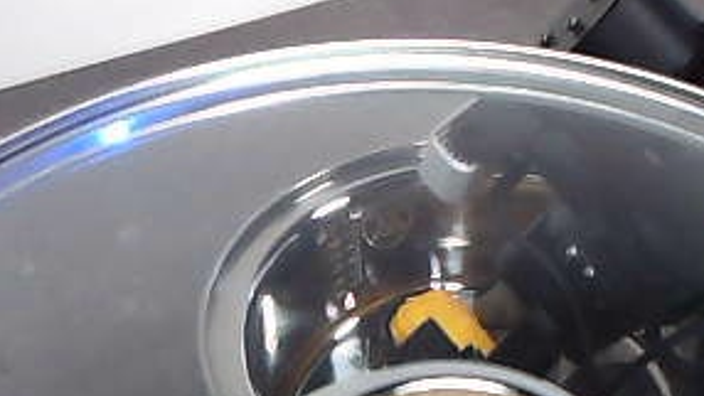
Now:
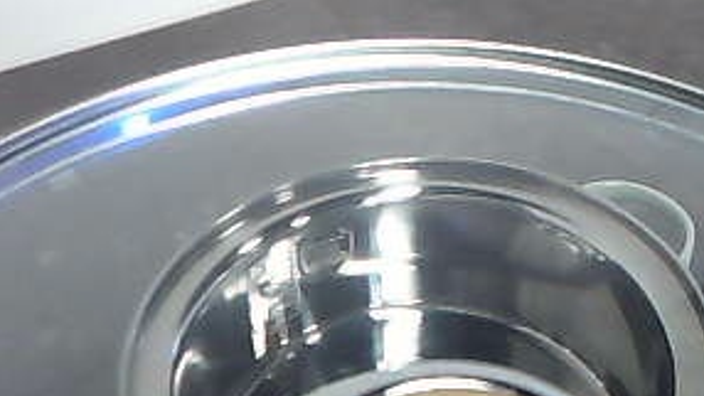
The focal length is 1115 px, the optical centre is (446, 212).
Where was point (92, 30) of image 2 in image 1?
[167, 28]
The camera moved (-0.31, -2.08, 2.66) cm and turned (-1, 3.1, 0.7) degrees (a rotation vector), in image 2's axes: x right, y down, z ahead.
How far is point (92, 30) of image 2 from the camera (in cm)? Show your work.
In image 1: (167, 28)
Lens distortion: small
Without the rotation = (167, 28) rotated by (1, -3.1, -0.7) degrees = (99, 9)
Shift in y = 9 - 30 = -21 px
Pixels from centre = 9 - 212 = -203 px
Depth = (focal length × move down - pixels from centre × move ahead) / shift = (1115 × (-2.08) - (-203) × 2.66) / (-21) = (-2319.2 - (-539.98)) / (-21) = -1779.22 / (-21) = 84.7 cm
